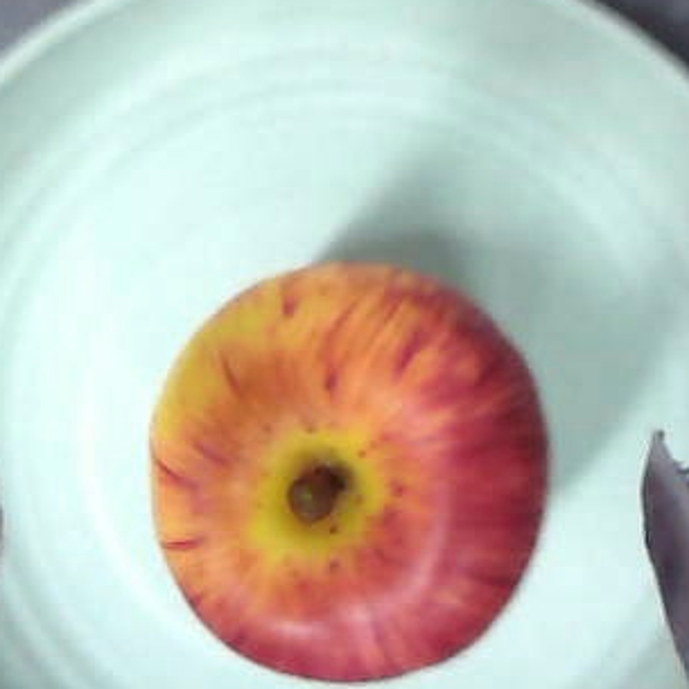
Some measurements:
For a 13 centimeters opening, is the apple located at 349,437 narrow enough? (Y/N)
Y

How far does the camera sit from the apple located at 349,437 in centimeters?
around 15.5 centimeters

